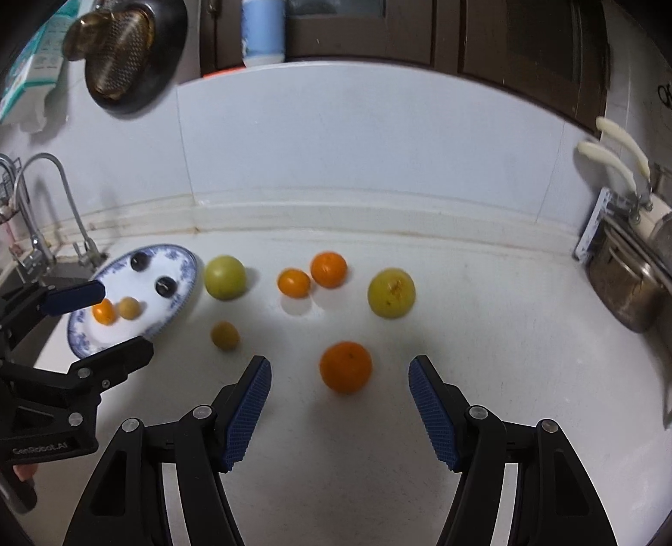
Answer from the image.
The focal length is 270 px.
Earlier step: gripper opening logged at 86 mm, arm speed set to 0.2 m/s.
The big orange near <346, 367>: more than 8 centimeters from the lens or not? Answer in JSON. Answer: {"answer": true}
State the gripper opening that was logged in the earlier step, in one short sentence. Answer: The gripper opening was logged at 86 mm.
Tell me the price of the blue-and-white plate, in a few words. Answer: Can't tell from the photo.
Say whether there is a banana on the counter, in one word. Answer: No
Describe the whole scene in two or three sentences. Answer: Several round fruits in orange, green and brownish tones sit on a white kitchen counter, with more small fruits on a blue-and-white plate at the left. Black gripper jaws with blue pads reach in from the bottom and left edges. A faucet is at the left, metal cookware is at the right, and dark cabinets hang above a pale tiled wall.
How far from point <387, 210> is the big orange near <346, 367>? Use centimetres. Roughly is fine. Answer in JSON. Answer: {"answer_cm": 25}
